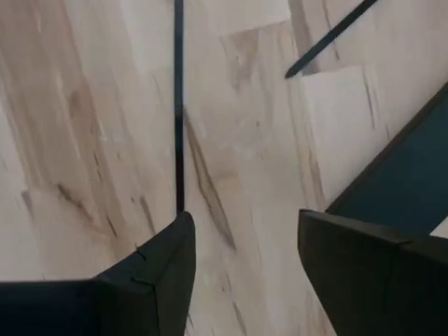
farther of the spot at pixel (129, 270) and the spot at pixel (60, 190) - The spot at pixel (60, 190).
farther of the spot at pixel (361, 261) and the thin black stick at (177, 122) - The thin black stick at (177, 122).
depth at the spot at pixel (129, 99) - 0.17 m.
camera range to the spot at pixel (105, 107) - 0.17 m.
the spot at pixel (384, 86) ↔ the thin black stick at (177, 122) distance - 0.12 m.
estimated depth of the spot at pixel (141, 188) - 0.18 m.
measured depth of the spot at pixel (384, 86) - 0.17 m.
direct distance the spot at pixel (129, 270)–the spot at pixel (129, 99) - 0.13 m.
